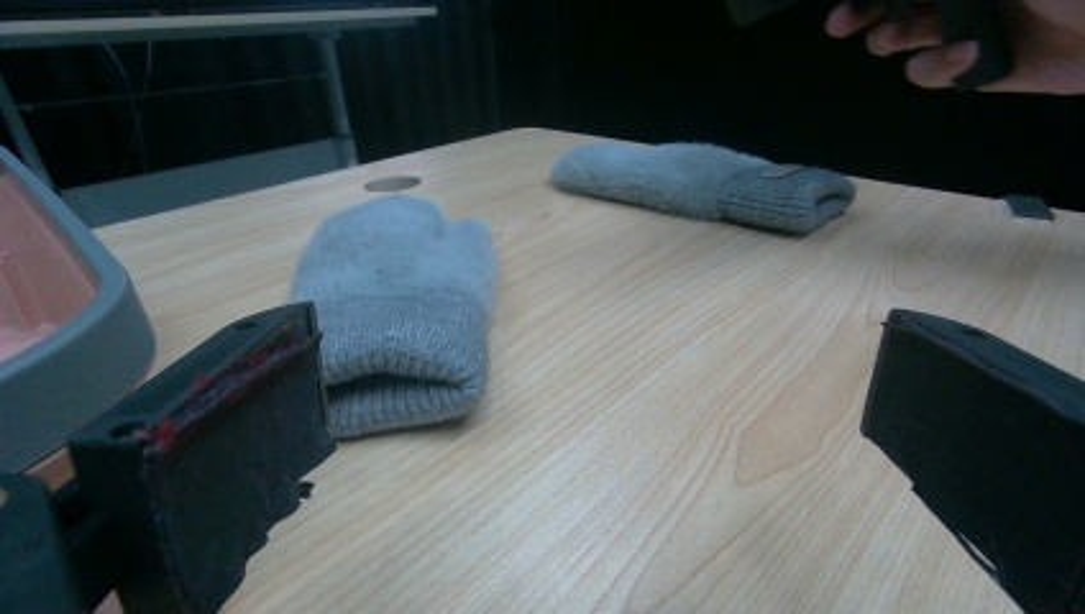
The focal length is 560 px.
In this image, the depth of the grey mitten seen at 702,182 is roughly 38 cm.
